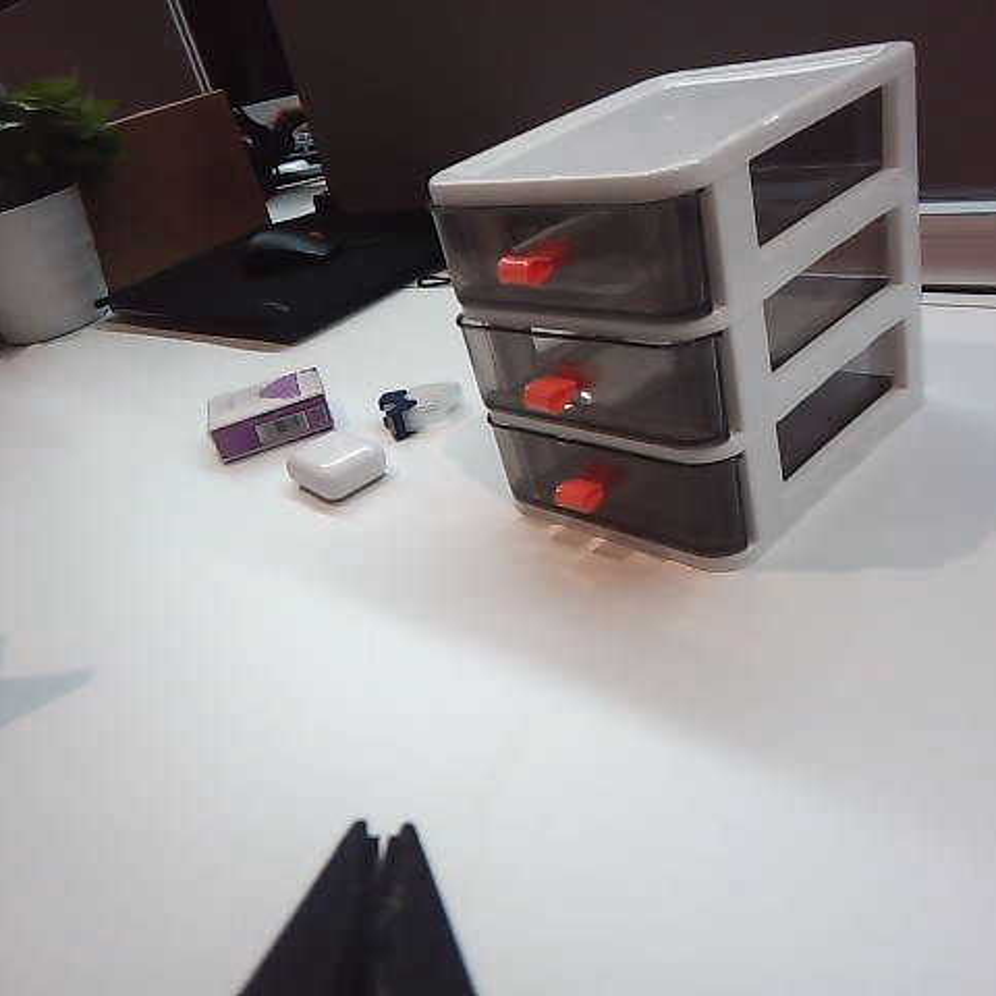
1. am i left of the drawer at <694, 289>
yes
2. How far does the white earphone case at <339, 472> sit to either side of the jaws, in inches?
2.8 inches to the left, more or less.
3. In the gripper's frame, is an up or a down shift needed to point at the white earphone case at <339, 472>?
It's down in the gripper's frame.
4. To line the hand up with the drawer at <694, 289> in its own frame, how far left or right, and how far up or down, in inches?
Shift 3.0 inches to the right and 0.9 inches down.
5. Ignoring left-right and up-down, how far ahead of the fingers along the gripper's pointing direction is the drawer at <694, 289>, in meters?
Looks like 0.243 meters.
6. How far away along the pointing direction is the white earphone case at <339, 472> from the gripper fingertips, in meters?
Around 0.370 meters to go.
